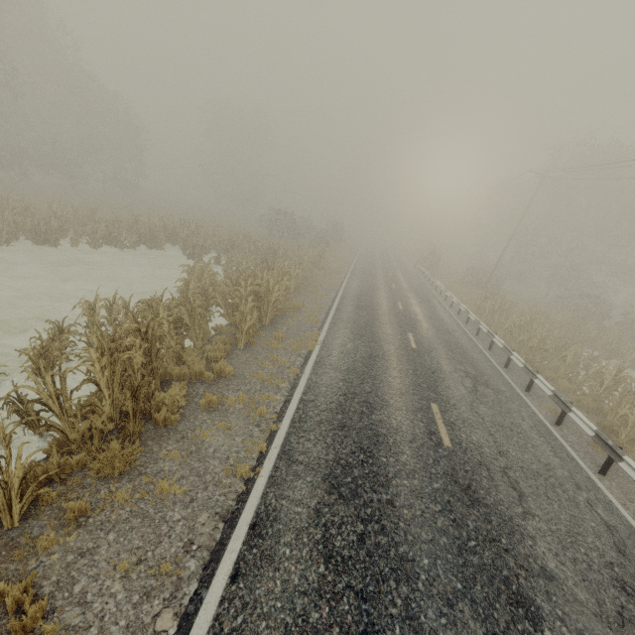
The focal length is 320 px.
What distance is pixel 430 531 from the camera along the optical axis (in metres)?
5.02

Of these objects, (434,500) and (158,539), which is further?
(434,500)

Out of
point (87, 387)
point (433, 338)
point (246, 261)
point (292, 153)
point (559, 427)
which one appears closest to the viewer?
point (87, 387)

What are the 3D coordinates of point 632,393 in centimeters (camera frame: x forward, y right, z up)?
(1196, 1187, -286)

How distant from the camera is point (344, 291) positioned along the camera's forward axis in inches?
779

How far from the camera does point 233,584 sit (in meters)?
3.85

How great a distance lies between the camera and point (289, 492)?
522 cm

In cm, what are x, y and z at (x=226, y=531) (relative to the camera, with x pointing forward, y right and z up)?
(452, -129, -304)

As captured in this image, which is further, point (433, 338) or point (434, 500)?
point (433, 338)

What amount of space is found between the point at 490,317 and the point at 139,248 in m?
22.9

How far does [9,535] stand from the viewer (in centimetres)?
397

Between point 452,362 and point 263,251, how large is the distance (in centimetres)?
1571

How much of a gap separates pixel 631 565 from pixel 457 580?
3.51m

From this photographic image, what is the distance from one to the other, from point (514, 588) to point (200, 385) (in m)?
6.84

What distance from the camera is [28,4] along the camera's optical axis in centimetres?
2689

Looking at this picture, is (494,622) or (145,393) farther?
(145,393)

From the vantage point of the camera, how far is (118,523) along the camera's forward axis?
4383 millimetres

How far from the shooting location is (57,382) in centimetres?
789

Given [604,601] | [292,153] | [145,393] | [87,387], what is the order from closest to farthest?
[604,601] < [145,393] < [87,387] < [292,153]

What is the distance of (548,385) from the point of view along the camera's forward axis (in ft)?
33.6

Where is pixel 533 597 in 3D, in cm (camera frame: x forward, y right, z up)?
(439, 298, -387)
